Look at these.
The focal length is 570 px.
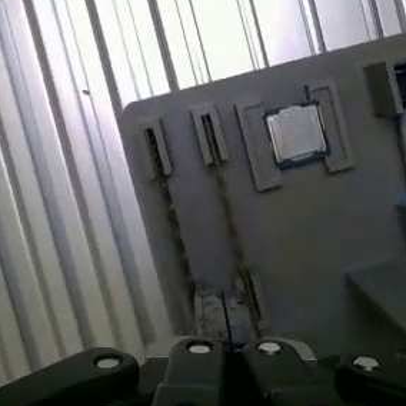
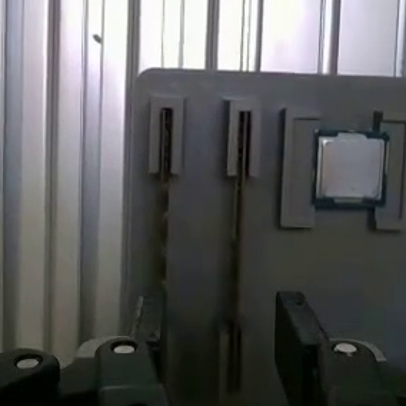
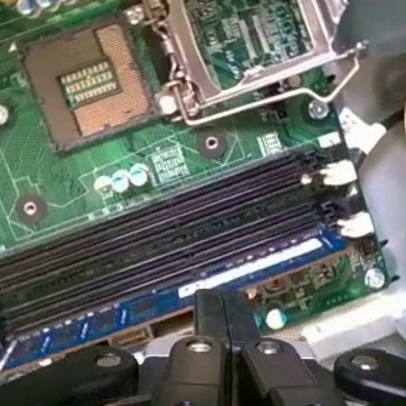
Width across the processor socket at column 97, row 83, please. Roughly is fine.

Roughly 39 millimeters

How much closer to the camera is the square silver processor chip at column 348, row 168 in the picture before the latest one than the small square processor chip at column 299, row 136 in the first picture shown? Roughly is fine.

86 millimeters

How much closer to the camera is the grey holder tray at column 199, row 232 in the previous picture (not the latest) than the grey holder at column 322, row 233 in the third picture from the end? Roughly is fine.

89 millimeters

